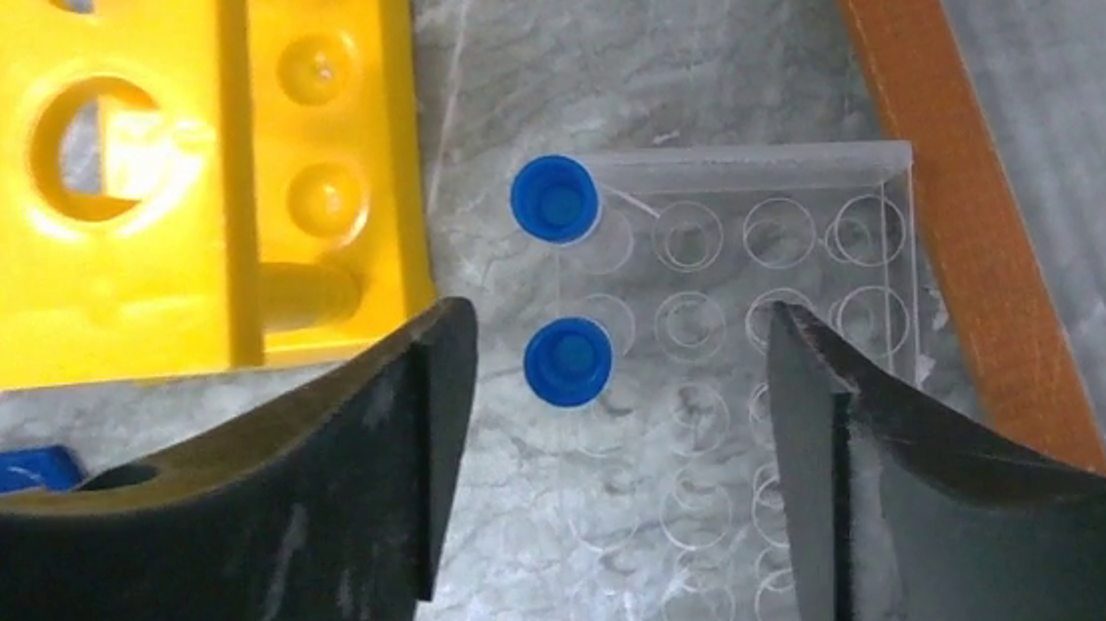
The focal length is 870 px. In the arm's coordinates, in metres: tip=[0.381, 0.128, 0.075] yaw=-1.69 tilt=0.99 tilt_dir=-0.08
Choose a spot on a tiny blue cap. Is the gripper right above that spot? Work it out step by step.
Tiny blue cap: pixel (566, 363)
Spot straight below the gripper: (648, 325)
Error right in the image ≈ -0.006 m
Error up in the image ≈ -0.006 m
Image right, in the arm's axes = (cos(yaw), sin(yaw)) = (cos(-1.69), sin(-1.69)) = (-0.119, -0.993)
Image up, in the arm's axes = (-sin(yaw), cos(yaw)) = (0.993, -0.119)
Move = error right × image right + error up × image up = -0.006 × (-0.119, -0.993) + (-0.006) × (0.993, -0.119) = (-0.005, 0.007) m
New position = tip + move = (0.381, 0.128) + (-0.005, 0.007) = (0.376, 0.135) m
Distance to move = √((-0.005)² + 0.007²) = 0.009 m
Lined up (within 0.02 m)? 0.009 < 0.02, so yes
